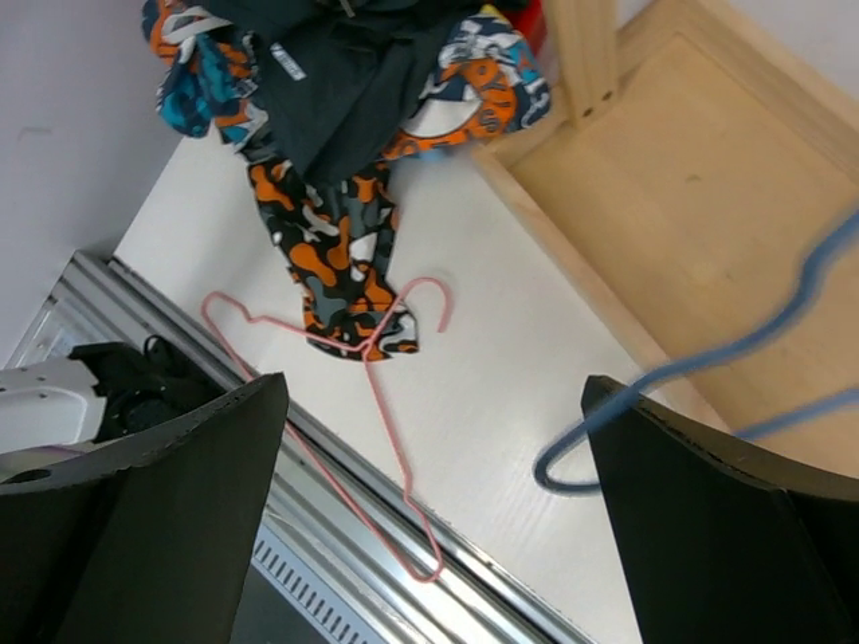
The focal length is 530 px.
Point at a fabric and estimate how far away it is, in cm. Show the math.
Location: (487, 90)
Edges: (430, 77), (519, 128)
Apparent size = sqrt((519 - 430)^2 + (128 - 77)^2) = 103 px
True size: about 8.3 cm
Distance from the camera = focal length * true size / apparent size = 530 * 8.3 / 103 = 42.7 cm
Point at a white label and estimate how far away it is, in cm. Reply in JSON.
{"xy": [278, 52], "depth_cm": 44.4}
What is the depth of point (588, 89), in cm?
45.1
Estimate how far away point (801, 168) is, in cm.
44.1
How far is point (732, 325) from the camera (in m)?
0.437
